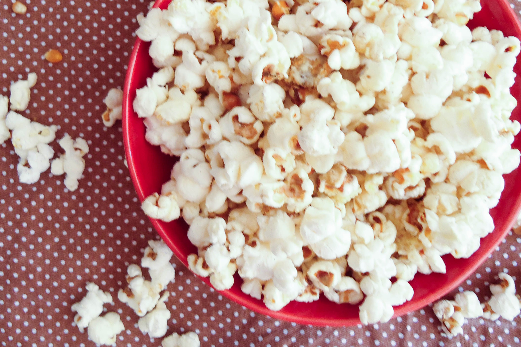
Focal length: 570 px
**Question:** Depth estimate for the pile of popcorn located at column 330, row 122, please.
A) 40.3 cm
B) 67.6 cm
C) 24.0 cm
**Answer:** C) 24.0 cm

